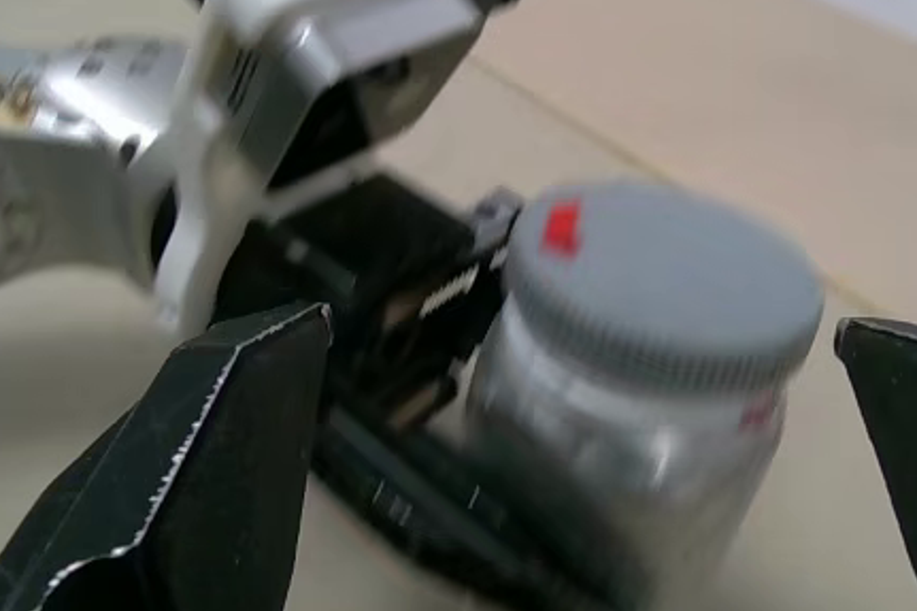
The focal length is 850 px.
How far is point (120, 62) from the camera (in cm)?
22.5
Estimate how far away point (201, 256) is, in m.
0.170
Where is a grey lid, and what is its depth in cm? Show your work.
Location: (649, 284)
Edges: (514, 238), (810, 337)
Apparent size = √((810 - 514)² + (337 - 238)²) = 312 px
Real size ≈ 4.9 cm
Depth = focal length × real size / apparent size = 850 × 4.9 / 312 = 13.3 cm
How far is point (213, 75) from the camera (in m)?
0.146
